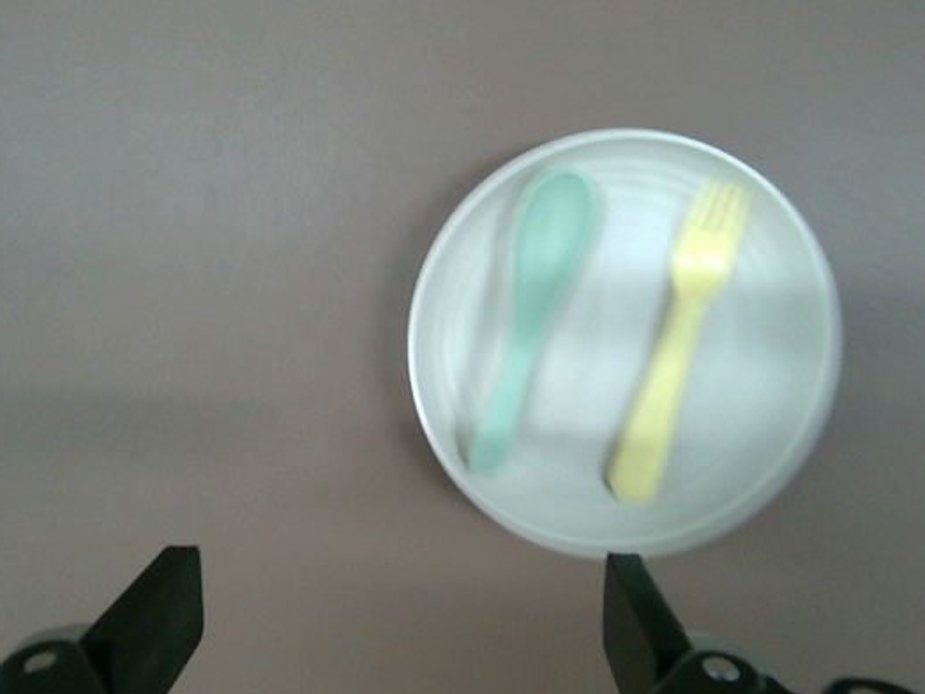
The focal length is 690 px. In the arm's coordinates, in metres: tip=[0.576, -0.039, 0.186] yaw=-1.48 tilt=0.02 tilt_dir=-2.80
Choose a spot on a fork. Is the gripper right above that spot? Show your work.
Fork: pixel (701, 262)
Spot straight below the gripper: (424, 427)
Gap right in the image: about 0.135 m
Gap up in the image: about 0.075 m
Image right, in the arm's axes = (cos(yaw), sin(yaw)) = (cos(-1.48), sin(-1.48)) = (0.091, -0.996)
Image up, in the arm's axes = (-sin(yaw), cos(yaw)) = (0.996, 0.091)
Move = gap right * image right + gap up * image up = 0.135 * (0.091, -0.996) + 0.075 * (0.996, 0.091) = (0.087, -0.128) m
New position = tip + move = (0.576, -0.039) + (0.087, -0.128) = (0.663, -0.167) m
Distance to move = sqrt(0.087^2 + (-0.128)^2) = 0.155 m
Lined up (within 0.02 m)? 0.155 >= 0.02, so no
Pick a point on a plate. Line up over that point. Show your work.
Plate: pixel (761, 385)
Spot straight below the gripper: (424, 427)
Gap right in the image: about 0.169 m
Gap up in the image: about 0.013 m
Image right, in the arm's axes = (cos(yaw), sin(yaw)) = (cos(-1.48), sin(-1.48)) = (0.091, -0.996)
Image up, in the arm's axes = (-sin(yaw), cos(yaw)) = (0.996, 0.091)
Move = gap right * image right + gap up * image up = 0.169 * (0.091, -0.996) + 0.013 * (0.996, 0.091) = (0.028, -0.167) m
New position = tip + move = (0.576, -0.039) + (0.028, -0.167) = (0.604, -0.206) m
Distance to move = sqrt(0.028^2 + (-0.167)^2) = 0.169 m
Lined up before the move (within 0.02 m)? 0.169 >= 0.02, so no
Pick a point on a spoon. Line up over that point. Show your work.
Spoon: pixel (556, 214)
Spot straight below the gripper: (424, 427)
Gap right in the image: about 0.064 m
Gap up in the image: about 0.100 m
Image right, in the arm's axes = (cos(yaw), sin(yaw)) = (cos(-1.48), sin(-1.48)) = (0.091, -0.996)
Image up, in the arm's axes = (-sin(yaw), cos(yaw)) = (0.996, 0.091)
Move = gap right * image right + gap up * image up = 0.064 * (0.091, -0.996) + 0.100 * (0.996, 0.091) = (0.105, -0.055) m
New position = tip + move = (0.576, -0.039) + (0.105, -0.055) = (0.681, -0.094) m
Distance to move = sqrt(0.105^2 + (-0.055)^2) = 0.119 m
Lined up before the move (within 0.02 m)? 0.119 >= 0.02, so no
